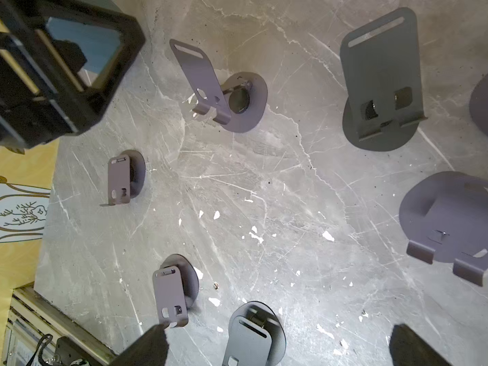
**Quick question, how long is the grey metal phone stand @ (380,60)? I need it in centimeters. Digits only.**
12.4

